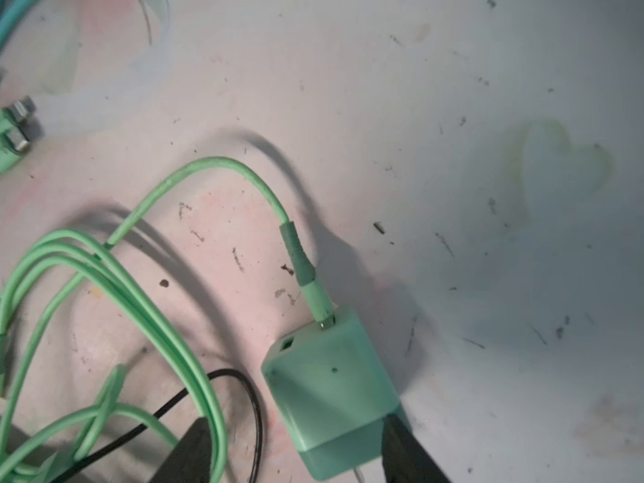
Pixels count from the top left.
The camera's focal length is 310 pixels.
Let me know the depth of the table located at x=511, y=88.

12.6 centimeters

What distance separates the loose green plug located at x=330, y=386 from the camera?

10.4 centimeters

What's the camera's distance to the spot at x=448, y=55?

12.5 centimeters

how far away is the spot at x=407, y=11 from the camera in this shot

12.4 centimeters

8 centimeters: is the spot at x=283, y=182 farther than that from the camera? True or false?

true

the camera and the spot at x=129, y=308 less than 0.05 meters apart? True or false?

false

